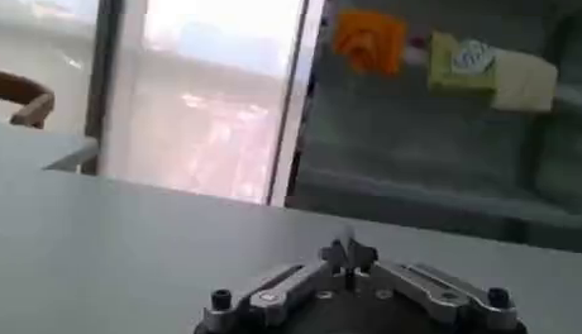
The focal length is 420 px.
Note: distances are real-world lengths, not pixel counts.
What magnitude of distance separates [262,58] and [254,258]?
1.298 m

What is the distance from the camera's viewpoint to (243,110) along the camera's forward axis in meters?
1.640

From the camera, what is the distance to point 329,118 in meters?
1.447

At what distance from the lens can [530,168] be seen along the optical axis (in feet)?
4.897

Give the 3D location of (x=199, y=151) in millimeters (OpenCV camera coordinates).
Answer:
(-358, -64, 1673)

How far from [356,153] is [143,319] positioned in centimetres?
115.1

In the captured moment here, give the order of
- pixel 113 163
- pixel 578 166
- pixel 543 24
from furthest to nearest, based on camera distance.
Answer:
pixel 113 163 → pixel 543 24 → pixel 578 166

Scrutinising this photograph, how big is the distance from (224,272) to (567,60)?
1.519 metres

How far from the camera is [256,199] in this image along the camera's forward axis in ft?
5.600

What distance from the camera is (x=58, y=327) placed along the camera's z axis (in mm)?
267

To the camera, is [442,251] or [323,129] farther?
[323,129]

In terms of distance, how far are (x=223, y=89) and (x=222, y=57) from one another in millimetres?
119

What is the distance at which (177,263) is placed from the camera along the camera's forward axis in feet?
1.203

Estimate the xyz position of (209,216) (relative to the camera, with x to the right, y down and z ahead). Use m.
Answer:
(-0.092, 0.056, 0.484)

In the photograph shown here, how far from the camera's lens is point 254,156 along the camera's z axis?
1676 mm

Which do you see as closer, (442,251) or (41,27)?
(442,251)

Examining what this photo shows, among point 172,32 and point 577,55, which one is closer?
point 577,55

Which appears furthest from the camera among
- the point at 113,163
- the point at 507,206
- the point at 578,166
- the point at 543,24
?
the point at 113,163

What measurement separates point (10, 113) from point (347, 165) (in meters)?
1.265

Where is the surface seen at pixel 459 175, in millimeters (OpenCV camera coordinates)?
(590, 29, 1420)

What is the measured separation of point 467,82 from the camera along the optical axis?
1062 millimetres

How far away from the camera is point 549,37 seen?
1.457 metres

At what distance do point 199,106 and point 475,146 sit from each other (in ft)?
3.474
